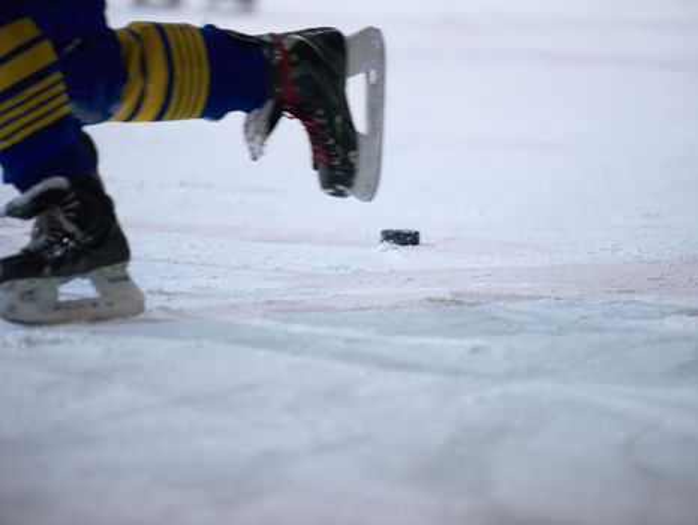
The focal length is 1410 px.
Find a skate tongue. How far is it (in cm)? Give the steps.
Location: (261, 126)
Edge pixels: (250, 156), (271, 99)
Size in the image = √((271 − 250)² + (156 − 99)²) = 61 px
True size ≈ 9.9 cm
Depth = focal length × true size / size in the image = 1410 × 9.9 / 61 = 228.8 cm
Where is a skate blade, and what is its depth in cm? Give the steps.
Location: (375, 107)
Edge pixels: (369, 27), (369, 201)
Size in the image = 201 − 27 = 174 px
True size ≈ 29.7 cm
Depth = focal length × true size / size in the image = 1410 × 29.7 / 174 = 240.7 cm
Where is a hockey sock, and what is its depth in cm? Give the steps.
Location: (187, 72)
Edge pixels: (126, 69), (264, 75)
Size in the image = √((264 − 126)² + (75 − 69)²) = 138 px
True size ≈ 21.4 cm
Depth = focal length × true size / size in the image = 1410 × 21.4 / 138 = 218.7 cm
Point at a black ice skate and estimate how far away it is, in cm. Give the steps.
Location: (325, 104)
Edge pixels: (303, 30), (358, 198)
Size in the image = √((358 − 303)² + (198 − 30)²) = 177 px
True size ≈ 29.1 cm
Depth = focal length × true size / size in the image = 1410 × 29.1 / 177 = 231.8 cm
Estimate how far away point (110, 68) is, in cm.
211.0
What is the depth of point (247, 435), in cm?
165.0
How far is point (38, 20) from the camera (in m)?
2.026
